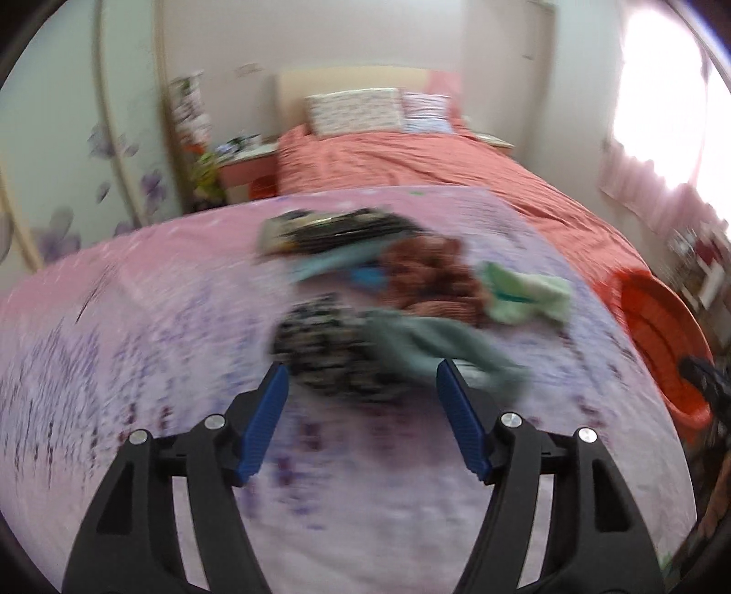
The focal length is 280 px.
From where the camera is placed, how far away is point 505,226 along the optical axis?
0.332m

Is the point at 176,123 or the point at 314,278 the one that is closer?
the point at 314,278

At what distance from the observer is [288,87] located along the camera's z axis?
150.9 cm

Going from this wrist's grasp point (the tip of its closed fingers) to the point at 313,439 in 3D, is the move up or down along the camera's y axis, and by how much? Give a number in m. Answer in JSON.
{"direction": "down", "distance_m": 0.049}

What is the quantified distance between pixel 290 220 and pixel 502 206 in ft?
1.008

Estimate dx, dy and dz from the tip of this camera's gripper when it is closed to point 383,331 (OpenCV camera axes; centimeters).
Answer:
(1.0, -1.8, 1.4)

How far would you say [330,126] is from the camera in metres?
1.607

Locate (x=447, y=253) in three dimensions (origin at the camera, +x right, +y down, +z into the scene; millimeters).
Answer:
(61, -33, 201)

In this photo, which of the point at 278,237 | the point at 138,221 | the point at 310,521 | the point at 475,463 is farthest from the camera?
the point at 138,221

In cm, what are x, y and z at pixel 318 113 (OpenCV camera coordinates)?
(-30.7, -123.3, 156.9)

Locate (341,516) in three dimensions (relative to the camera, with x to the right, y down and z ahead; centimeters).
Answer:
(-1.2, 11.6, 11.7)

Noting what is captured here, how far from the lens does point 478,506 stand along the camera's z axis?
4.60 inches

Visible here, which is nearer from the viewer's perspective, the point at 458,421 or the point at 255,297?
the point at 458,421

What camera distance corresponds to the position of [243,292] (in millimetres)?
242

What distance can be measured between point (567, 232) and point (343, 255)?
0.992m

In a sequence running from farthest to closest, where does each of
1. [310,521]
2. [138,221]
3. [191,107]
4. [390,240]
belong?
[191,107] > [138,221] > [390,240] > [310,521]

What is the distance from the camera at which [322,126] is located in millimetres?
1595

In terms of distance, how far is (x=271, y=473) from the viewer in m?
0.133

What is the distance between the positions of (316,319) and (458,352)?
0.084 metres

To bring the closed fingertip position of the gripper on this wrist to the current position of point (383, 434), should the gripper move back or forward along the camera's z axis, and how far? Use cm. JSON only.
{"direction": "forward", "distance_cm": 2.3}

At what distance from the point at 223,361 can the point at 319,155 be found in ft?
4.598

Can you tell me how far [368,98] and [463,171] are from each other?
0.976 metres

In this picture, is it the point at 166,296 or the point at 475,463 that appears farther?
the point at 166,296

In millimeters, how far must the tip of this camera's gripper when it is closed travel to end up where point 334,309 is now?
46

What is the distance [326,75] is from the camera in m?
1.523

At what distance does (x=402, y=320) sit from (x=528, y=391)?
111 millimetres

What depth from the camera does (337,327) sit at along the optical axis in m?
0.149
